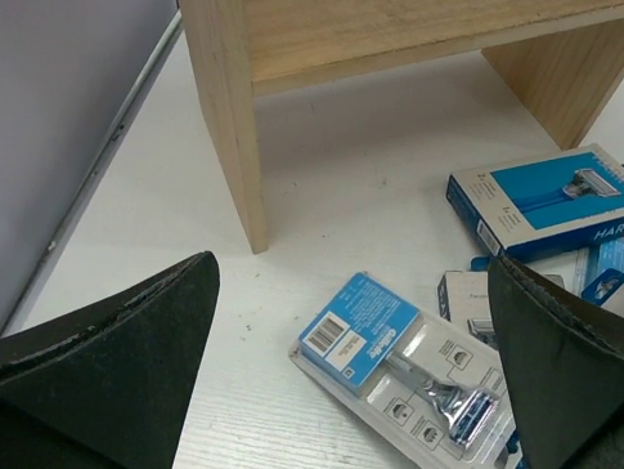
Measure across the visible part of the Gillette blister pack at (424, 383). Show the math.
True span ≈ 10.4 cm
Opposite edges: (382, 435), (466, 334)
Span in pixels = √((466 - 382)² + (435 - 334)²) = 131 px
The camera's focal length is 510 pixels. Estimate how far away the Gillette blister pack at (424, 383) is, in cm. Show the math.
Depth = focal length × true span / span in pixels = 510 × 10.4 / 131 = 40.5 cm
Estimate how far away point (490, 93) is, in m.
0.657
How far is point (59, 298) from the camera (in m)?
0.440
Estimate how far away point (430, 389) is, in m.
0.393
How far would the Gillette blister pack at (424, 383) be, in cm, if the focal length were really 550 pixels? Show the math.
Depth = focal length × true span / span in pixels = 550 × 10.4 / 131 = 43.7 cm
